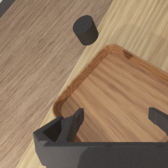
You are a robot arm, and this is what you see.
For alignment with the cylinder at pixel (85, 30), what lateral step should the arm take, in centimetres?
6.1 centimetres left.
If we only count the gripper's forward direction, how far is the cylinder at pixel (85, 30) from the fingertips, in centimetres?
Approximately 12.6 centimetres.
